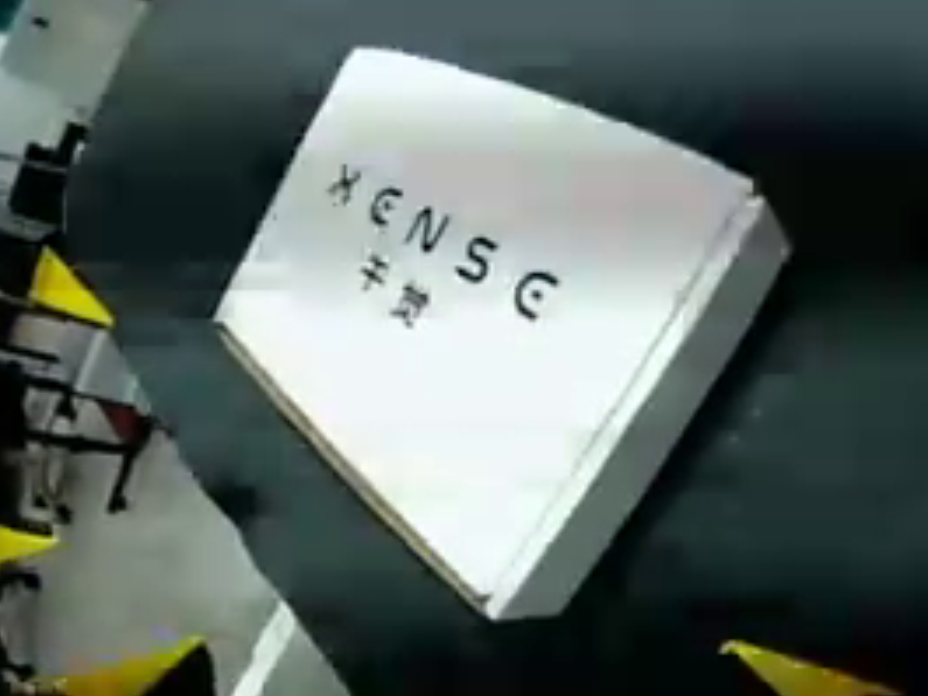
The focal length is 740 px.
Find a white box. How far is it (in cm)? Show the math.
Pixel: (492, 292)
Endpoints: (364, 496), (595, 112)
Apparent size = sqrt((595 - 364)**2 + (496 - 112)**2) = 448 px
Actual size ~ 15.1 cm
Distance from the camera = focal length * actual size / apparent size = 740 * 15.1 / 448 = 24.9 cm
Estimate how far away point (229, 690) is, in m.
1.497
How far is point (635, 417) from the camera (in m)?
0.196
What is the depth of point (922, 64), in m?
0.191
